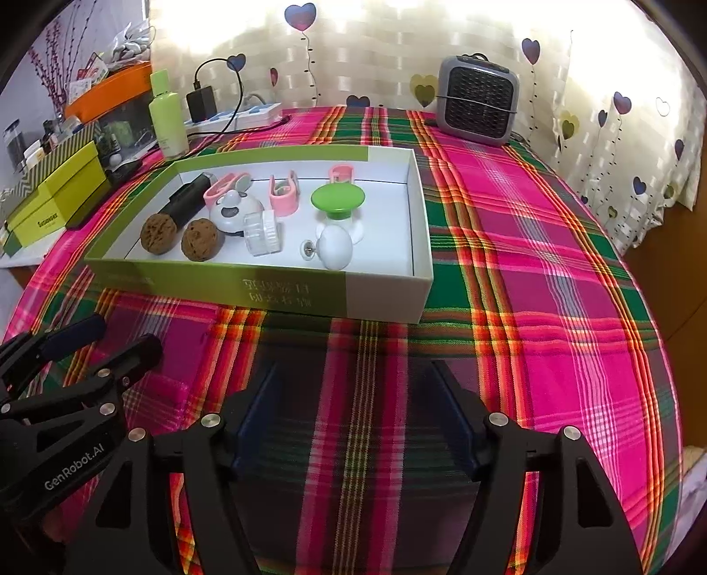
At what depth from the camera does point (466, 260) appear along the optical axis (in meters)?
0.167

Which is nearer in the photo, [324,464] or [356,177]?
[324,464]

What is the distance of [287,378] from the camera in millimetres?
122

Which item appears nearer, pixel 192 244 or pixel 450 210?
pixel 192 244

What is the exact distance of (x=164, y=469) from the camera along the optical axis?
5.6cm

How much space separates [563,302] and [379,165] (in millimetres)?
180

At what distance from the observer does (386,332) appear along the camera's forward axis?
13.6cm

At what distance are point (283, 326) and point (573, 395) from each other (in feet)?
0.549

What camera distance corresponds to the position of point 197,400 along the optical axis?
0.370 ft

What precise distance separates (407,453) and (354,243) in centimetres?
12.8

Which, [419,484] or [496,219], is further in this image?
[496,219]

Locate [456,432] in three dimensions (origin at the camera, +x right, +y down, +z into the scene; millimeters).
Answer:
(35, 45, 77)

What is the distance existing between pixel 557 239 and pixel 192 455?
28.0 centimetres

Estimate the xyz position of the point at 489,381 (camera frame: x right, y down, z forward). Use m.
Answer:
(0.068, 0.042, 0.117)

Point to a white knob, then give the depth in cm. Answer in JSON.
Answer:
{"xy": [336, 248], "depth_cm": 15.0}

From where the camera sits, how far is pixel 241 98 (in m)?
0.337

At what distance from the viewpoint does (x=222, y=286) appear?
13.1cm

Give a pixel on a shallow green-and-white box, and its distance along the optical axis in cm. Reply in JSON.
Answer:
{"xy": [265, 292], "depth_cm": 13.0}

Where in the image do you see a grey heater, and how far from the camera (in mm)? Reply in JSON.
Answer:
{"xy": [480, 106], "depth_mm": 278}

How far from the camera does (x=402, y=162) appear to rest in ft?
0.677
